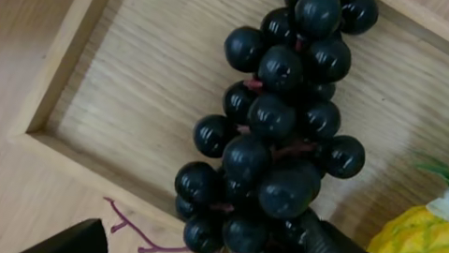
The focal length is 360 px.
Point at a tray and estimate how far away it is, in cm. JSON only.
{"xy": [137, 68], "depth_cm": 19.5}
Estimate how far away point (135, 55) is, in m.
0.194
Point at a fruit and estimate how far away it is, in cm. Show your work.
Position in the image: (244, 43)
Edge pixels: (235, 67), (253, 28)
Size in the image = √((253 - 235)² + (67 - 28)²) = 43 px
Actual size ≈ 1.9 cm
Depth = focal length · actual size / size in the image = 360 · 1.9 / 43 = 15.9 cm
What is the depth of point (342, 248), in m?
0.092
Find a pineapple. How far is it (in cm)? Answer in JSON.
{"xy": [448, 244], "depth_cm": 15.1}
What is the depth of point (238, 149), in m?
0.145
